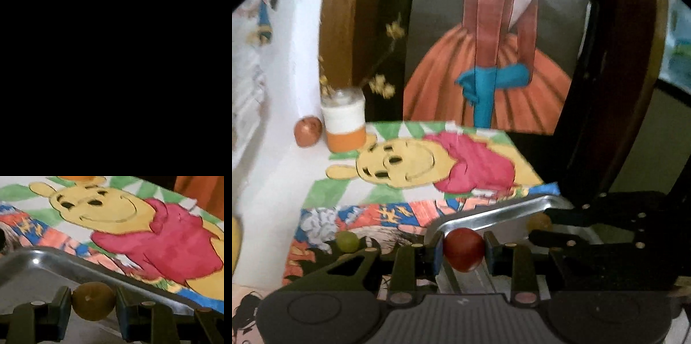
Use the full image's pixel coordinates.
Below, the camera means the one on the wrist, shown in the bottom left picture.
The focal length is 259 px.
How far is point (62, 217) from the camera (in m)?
0.350
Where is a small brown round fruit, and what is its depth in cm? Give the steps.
Position in the image: (94, 301)
Edges: (93, 282), (93, 321)
Span in the image = 321 - 282 = 39 px
Physical span ~ 2.2 cm
Distance from the camera = focal length * physical span / span in the image = 259 * 2.2 / 39 = 14.6 cm
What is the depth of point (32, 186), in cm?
43.2
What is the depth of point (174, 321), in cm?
8.3
